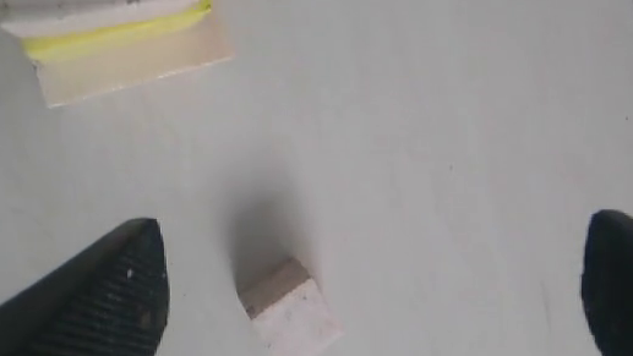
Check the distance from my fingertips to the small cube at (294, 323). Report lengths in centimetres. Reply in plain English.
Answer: My estimate: 23.4 centimetres.
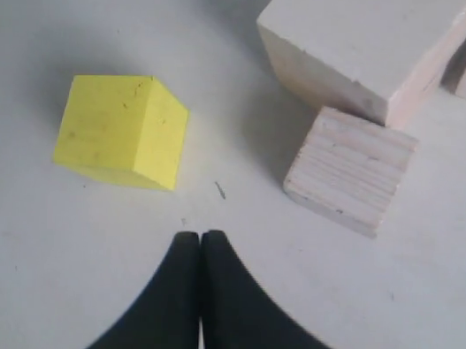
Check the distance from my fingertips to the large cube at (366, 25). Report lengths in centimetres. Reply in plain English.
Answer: My estimate: 14.9 centimetres.
